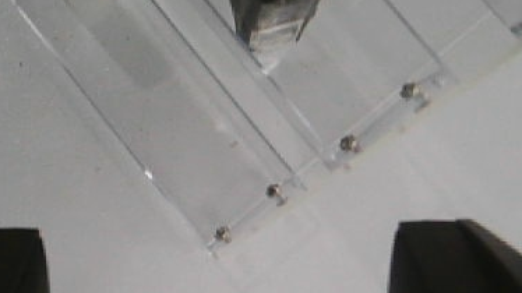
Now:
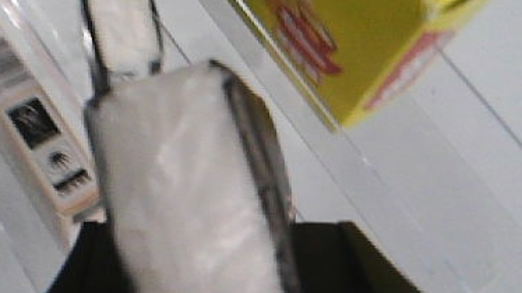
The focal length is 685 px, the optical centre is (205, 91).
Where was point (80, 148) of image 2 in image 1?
out of view
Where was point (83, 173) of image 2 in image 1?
out of view
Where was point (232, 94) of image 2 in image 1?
moved
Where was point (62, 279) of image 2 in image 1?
on the gripper
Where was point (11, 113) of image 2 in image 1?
out of view
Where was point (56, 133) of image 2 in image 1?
out of view
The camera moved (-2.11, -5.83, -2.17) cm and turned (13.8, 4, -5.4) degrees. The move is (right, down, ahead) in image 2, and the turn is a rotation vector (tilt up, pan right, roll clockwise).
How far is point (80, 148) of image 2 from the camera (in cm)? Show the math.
Same point in image 1: out of view, so can't triangulate
Depth ~ 30.2 cm
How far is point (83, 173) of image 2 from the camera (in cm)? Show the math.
Same point in image 1: out of view, so can't triangulate
Depth ~ 29.8 cm
